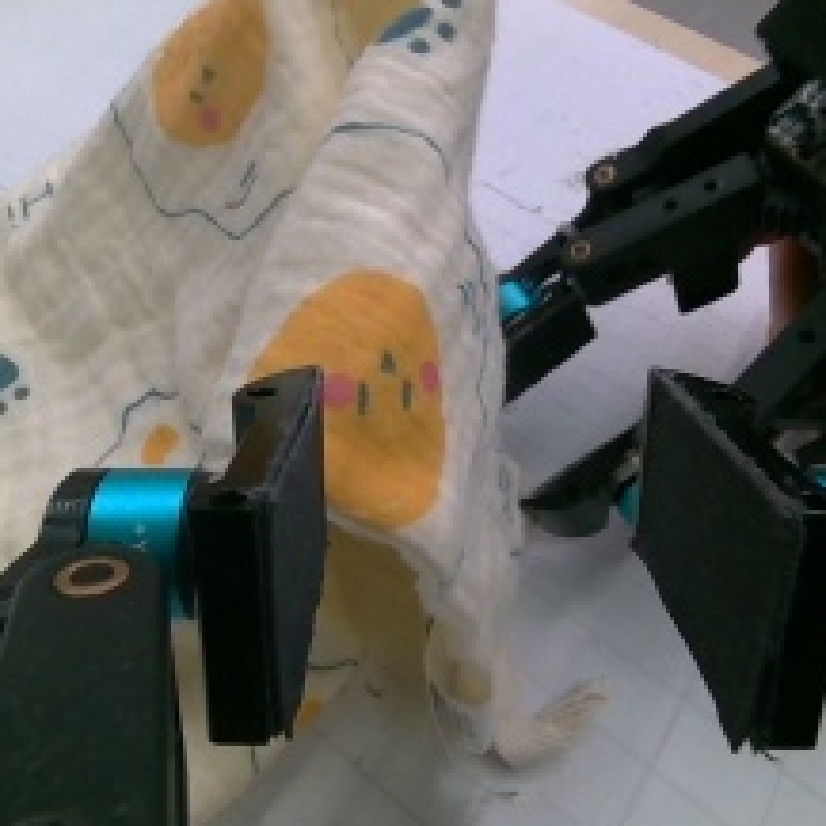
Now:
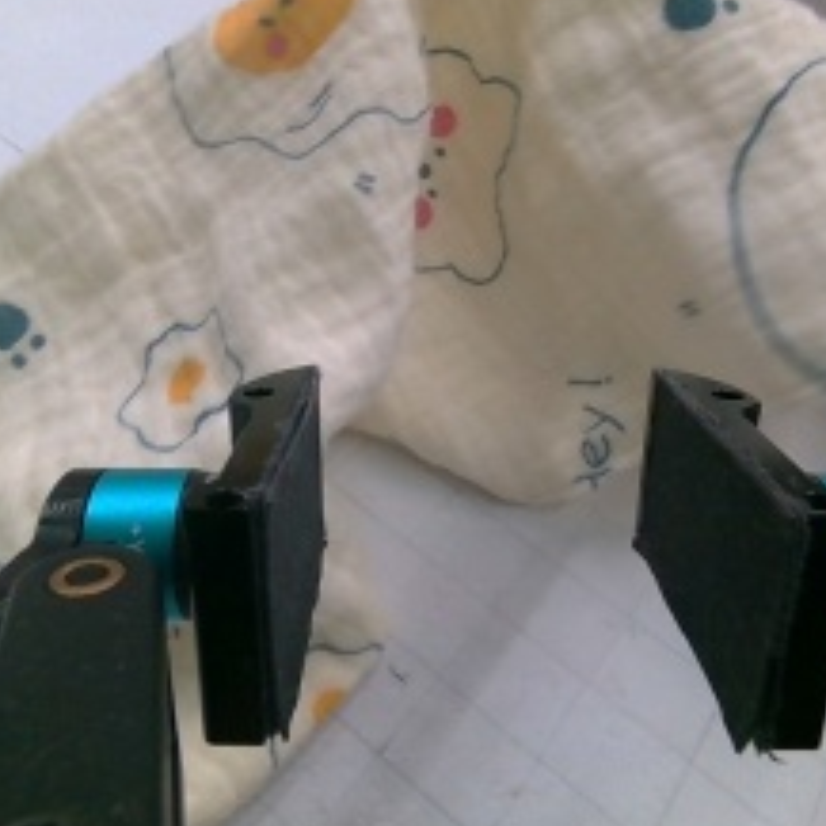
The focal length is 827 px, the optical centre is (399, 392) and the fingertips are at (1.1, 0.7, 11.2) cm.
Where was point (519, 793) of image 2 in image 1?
[487, 800]
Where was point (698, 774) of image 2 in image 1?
[657, 780]
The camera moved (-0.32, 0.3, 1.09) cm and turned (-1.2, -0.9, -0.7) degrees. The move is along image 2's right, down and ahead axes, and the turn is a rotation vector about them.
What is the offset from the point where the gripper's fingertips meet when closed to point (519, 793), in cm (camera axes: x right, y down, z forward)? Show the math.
In image 1: (487, 800)
Lens distortion: small
Corrected for the turn = (487, 800) rotated by (1.2, 0.9, 0.7) degrees = (494, 780)
Parallax in x = 494 - 519 = -25 px
Pixels from centre = 494 - 399 = 95 px
Depth = (focal length * move right - pixels from centre * move ahead) / parallax = (827 * (-0.32) - 95 * 1.09) / (-25) = (-264.64 - 103.55) / (-25) = -368.19 / (-25) = 14.7 cm
Right of the camera = (x - centre x) * depth / focal length = (519 - 399) * 14.7 / 827 = 2.1 cm
Down from the camera = (y - centre y) * depth / focal length = (793 - 392) * 14.7 / 827 = 7.1 cm
Offset = (right, down, depth) - fingertips = (2.1, 7.1, 14.7) - (1.1, 0.7, 11.2) = (1.0, 6.4, 3.5) cm
Is that point where the fingertips would close? no
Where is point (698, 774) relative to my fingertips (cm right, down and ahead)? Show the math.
In image 1: (657, 780)
Lens distortion: small
Corrected for the turn = (657, 780) rotated by (1.2, 0.9, 0.7) degrees = (664, 764)
Parallax in x = 664 - 698 = -34 px
Pixels from centre = 664 - 399 = 265 px
Depth = (focal length * move right - pixels from centre * move ahead) / parallax = (827 * (-0.32) - 265 * 1.09) / (-34) = (-264.64 - 288.85) / (-34) = -553.49 / (-34) = 16.3 cm
Right of the camera = (x - centre x) * depth / focal length = (698 - 399) * 16.3 / 827 = 5.9 cm
Down from the camera = (y - centre y) * depth / focal length = (774 - 392) * 16.3 / 827 = 7.5 cm
Offset = (right, down, depth) - fingertips = (5.9, 7.5, 16.3) - (1.1, 0.7, 11.2) = (4.8, 6.8, 5.1) cm
Is that point where the fingertips would close? no
